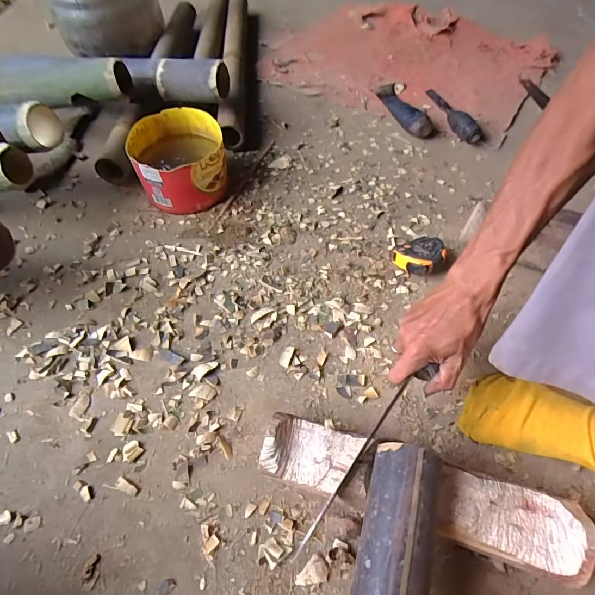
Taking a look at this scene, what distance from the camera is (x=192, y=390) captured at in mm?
485

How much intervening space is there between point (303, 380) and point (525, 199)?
0.31m

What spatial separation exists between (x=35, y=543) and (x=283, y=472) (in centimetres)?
25.9

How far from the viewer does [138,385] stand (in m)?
0.49

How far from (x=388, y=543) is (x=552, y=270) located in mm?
244

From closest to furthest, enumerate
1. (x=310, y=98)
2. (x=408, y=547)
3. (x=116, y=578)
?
1. (x=408, y=547)
2. (x=116, y=578)
3. (x=310, y=98)

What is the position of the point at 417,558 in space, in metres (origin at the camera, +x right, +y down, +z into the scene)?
(0.095, 0.206, 0.309)

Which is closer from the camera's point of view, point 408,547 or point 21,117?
point 408,547

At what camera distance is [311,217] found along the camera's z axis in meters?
0.65

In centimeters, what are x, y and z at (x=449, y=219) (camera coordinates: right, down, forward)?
(24.9, -12.8, 64.1)

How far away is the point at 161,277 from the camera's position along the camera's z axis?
582 mm

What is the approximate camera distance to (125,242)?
0.62 m

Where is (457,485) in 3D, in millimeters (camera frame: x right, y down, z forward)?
(154, 180, 375)

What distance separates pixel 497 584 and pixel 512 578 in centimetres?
1.6

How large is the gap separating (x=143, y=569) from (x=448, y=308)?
1.293 ft

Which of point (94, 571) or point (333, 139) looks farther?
point (333, 139)

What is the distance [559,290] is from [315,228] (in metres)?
0.40

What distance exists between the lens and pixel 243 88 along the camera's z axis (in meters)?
0.75

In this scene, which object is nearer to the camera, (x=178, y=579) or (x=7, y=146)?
(x=178, y=579)

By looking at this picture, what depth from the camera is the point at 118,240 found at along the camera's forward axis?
2.058 ft

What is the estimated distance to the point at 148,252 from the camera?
0.61 metres

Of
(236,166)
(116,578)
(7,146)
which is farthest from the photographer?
(236,166)

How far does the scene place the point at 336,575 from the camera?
1.259ft
